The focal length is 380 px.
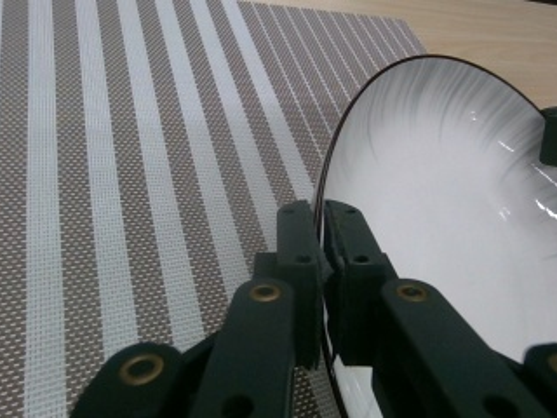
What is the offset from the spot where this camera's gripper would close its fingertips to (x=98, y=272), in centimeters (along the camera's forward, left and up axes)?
(2.9, 7.8, -1.7)

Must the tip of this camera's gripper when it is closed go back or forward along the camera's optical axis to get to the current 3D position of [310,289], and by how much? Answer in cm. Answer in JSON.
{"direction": "back", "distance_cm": 3.5}

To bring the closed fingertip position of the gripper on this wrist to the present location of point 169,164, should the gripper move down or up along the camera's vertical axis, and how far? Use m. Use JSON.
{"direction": "up", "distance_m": 0.028}

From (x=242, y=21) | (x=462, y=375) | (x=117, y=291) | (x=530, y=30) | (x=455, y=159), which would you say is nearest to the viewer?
(x=462, y=375)

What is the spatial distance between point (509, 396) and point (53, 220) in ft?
0.512

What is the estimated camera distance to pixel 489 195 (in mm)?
197

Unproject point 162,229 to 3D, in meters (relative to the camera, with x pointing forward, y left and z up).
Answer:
(0.159, 0.049, -0.008)

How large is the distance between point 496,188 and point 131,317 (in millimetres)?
186

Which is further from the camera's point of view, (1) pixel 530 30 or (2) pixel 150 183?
(1) pixel 530 30

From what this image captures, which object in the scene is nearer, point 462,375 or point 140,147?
point 462,375

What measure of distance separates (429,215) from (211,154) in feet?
0.366

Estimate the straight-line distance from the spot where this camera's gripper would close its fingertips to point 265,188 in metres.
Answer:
0.076

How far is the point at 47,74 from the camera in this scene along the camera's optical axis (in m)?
0.185

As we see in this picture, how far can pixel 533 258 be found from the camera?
192 millimetres

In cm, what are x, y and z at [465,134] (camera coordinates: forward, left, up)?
(19.1, -9.5, 3.8)

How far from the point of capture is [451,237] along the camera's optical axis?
0.188 m

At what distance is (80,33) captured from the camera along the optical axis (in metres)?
0.205

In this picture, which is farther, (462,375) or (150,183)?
(150,183)

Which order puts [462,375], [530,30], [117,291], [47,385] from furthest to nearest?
[530,30]
[117,291]
[47,385]
[462,375]

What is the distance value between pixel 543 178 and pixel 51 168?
0.236 metres

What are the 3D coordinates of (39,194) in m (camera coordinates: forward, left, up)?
(0.152, 0.097, 0.006)

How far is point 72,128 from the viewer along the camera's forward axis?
6.80 inches

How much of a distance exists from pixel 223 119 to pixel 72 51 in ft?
0.283

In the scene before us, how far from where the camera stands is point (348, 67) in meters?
0.262

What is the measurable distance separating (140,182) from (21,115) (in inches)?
2.42

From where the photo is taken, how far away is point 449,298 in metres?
0.176

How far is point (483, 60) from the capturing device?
32.7 cm
